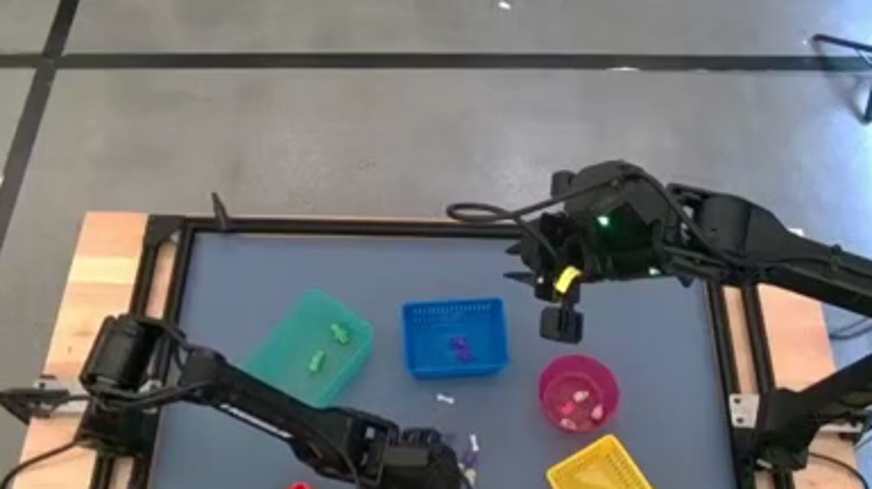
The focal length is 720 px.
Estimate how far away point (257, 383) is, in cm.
74.2
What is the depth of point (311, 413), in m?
0.786
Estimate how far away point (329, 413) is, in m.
0.799
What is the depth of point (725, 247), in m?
0.623
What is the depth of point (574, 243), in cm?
71.6
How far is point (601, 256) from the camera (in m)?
0.713
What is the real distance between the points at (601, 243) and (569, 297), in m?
0.074
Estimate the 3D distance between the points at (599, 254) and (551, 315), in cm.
7.9
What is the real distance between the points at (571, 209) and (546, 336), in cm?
14.4
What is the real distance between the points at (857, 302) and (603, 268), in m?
0.225
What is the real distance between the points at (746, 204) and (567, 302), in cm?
19.9
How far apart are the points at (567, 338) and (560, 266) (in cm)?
8.2
